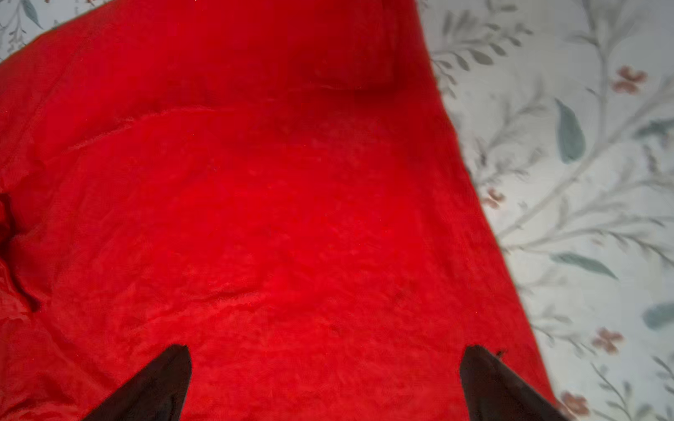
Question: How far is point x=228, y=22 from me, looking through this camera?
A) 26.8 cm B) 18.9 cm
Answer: B)

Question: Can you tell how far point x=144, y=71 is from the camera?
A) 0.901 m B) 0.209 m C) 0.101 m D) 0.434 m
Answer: B)

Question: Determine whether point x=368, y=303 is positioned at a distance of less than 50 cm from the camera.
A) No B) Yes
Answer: B)

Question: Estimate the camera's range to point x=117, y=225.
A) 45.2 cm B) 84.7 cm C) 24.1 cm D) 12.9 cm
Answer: C)

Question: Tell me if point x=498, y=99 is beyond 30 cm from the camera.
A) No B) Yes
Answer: A)

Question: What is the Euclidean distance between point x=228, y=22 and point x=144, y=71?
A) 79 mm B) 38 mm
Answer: A)

